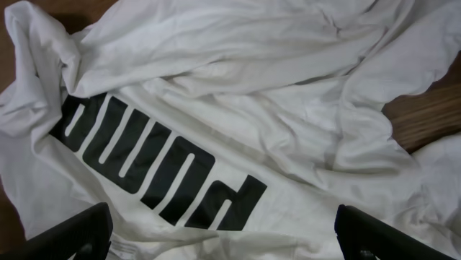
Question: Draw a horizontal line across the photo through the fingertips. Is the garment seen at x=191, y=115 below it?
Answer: No.

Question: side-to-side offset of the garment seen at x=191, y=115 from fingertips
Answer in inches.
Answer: Close to 1.6 inches left.

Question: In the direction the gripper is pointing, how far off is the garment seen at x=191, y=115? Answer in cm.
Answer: It's 15.7 centimeters.

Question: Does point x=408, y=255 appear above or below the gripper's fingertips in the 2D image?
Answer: In the 2D image, point x=408, y=255 is below the gripper's fingertips.

